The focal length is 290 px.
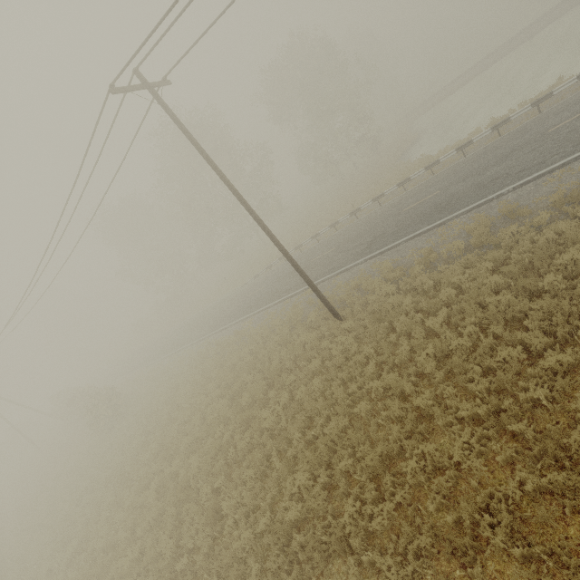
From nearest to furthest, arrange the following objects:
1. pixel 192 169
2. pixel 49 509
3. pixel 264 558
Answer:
pixel 264 558 → pixel 49 509 → pixel 192 169

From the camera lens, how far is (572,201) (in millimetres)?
9930

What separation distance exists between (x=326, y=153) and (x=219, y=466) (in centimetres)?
3397

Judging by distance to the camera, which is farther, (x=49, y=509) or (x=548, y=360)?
(x=49, y=509)

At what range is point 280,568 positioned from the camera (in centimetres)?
725

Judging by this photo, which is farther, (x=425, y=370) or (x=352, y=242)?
(x=352, y=242)

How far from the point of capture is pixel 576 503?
194 inches

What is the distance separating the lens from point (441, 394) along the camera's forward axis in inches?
313

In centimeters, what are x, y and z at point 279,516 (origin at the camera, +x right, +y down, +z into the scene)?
(-29, 631, 809)

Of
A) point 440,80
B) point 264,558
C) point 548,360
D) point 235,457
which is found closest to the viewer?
point 548,360

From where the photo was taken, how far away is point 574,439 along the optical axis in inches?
205

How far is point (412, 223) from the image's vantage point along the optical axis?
16.2m

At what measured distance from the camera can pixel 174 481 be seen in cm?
1231

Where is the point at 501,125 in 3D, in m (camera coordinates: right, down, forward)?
(12.62, -9.81, 17.30)

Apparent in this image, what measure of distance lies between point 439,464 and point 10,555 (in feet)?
82.9

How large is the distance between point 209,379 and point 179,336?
15.5 meters

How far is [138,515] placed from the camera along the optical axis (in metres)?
12.1

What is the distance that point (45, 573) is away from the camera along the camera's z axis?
13.2m
